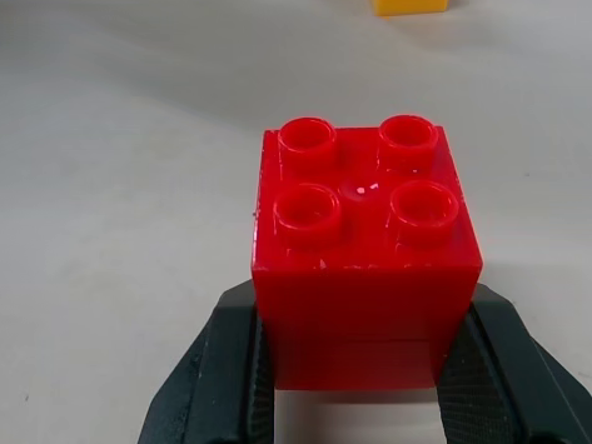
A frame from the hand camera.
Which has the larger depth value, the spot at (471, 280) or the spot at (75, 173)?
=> The spot at (75, 173)
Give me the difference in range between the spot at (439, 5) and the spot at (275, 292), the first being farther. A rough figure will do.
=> 6 inches
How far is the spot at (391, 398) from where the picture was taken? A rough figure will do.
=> 4 inches
